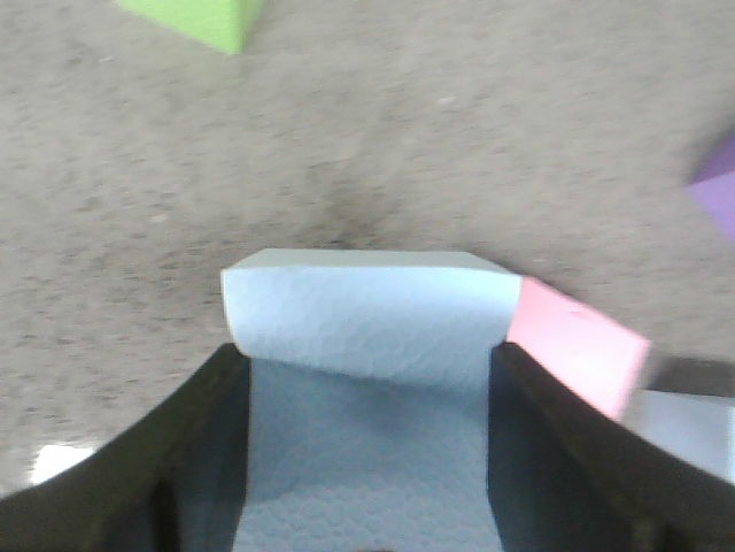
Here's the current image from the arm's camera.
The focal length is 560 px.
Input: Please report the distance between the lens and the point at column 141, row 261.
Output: The depth is 26.3 cm.
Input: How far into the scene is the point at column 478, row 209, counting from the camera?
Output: Its depth is about 29.7 cm.
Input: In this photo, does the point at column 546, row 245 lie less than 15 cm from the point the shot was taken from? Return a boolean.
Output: false
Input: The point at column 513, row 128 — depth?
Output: The point at column 513, row 128 sits about 30.6 cm away.
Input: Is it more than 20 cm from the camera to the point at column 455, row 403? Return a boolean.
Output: false
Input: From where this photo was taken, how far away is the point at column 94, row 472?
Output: That's 7.2 cm.
